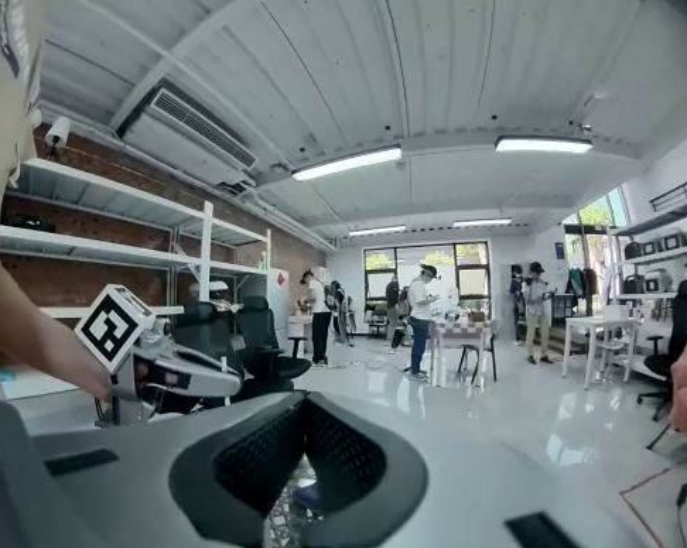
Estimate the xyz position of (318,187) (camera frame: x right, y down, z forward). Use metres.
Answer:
(-0.379, -1.425, 3.370)

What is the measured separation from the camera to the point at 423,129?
2143mm

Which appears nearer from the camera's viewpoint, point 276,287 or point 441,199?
point 276,287

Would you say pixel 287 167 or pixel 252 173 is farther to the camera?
pixel 252 173

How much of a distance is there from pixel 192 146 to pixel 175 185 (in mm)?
608

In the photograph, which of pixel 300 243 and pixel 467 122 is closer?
pixel 467 122

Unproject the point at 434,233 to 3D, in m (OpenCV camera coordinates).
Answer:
(2.280, -1.012, 5.224)

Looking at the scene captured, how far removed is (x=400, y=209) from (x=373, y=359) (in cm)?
289.0

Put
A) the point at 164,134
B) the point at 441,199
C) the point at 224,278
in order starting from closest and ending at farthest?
the point at 164,134 < the point at 224,278 < the point at 441,199

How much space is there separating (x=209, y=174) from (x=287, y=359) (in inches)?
90.98

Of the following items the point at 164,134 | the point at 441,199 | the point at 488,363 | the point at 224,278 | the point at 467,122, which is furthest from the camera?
the point at 441,199

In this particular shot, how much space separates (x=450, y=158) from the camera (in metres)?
2.637

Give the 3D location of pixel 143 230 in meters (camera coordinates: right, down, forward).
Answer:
(-1.935, -0.470, 1.555)

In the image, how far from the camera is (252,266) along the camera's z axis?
3258 millimetres

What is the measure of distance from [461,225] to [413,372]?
3.173 m

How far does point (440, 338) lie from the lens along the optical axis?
2452 millimetres

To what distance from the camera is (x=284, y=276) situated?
302.0 centimetres

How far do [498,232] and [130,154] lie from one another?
22.639 feet

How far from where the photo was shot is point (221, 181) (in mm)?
2317

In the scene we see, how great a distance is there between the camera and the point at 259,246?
11.199 feet

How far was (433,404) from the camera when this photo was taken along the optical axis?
198.3 centimetres

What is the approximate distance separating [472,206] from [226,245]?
14.238ft

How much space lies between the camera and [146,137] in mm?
1291
